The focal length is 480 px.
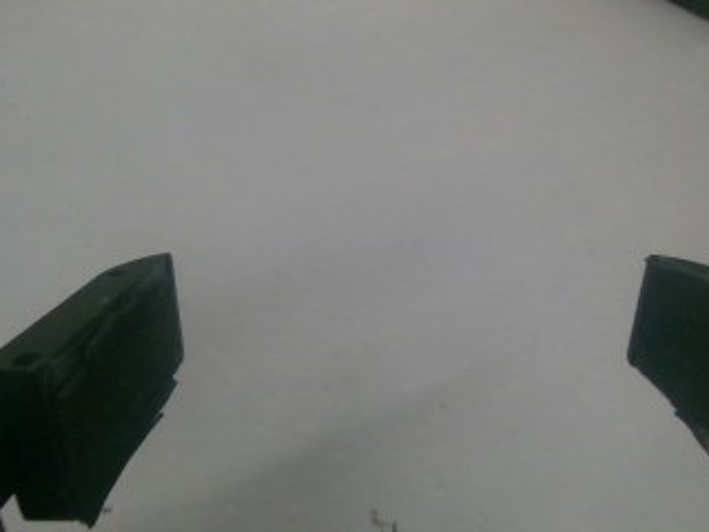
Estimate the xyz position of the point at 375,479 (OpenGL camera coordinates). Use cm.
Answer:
(0.6, -5.7, -12.9)

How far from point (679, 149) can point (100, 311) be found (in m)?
0.265

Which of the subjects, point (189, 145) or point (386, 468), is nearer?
point (386, 468)

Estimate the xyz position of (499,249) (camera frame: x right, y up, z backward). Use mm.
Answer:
(56, 6, -186)

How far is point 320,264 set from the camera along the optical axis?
175 millimetres

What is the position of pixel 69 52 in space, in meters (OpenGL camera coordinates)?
(-0.159, 0.119, -0.266)

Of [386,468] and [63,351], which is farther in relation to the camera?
[386,468]

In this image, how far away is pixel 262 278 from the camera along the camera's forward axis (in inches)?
6.72

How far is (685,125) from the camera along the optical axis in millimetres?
250

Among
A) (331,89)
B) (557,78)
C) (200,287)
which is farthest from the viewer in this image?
(557,78)

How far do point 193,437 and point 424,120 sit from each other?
17.9 cm

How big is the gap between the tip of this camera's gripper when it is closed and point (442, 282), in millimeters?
66

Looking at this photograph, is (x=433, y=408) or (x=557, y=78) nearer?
(x=433, y=408)

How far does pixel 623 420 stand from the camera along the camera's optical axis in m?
0.143

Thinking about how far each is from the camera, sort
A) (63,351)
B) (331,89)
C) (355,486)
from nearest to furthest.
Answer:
(63,351) < (355,486) < (331,89)

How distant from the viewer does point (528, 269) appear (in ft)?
0.590

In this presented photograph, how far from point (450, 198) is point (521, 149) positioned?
5.4 cm

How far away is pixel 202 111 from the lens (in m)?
0.234

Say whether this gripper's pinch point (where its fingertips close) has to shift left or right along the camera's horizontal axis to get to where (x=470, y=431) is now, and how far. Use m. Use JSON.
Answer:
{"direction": "right", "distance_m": 0.024}

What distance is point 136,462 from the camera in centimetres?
12.8

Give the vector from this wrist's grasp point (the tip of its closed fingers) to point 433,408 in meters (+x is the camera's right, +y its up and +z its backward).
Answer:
(0.013, -0.040, -0.031)

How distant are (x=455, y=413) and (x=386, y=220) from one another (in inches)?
3.21

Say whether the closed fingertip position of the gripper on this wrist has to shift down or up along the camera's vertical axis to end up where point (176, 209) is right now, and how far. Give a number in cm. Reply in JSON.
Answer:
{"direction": "up", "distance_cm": 2.4}

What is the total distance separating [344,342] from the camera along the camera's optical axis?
0.510ft

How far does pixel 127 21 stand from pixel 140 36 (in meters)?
0.024

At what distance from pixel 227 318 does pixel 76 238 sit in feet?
0.228

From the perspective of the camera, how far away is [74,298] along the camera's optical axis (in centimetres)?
7.4
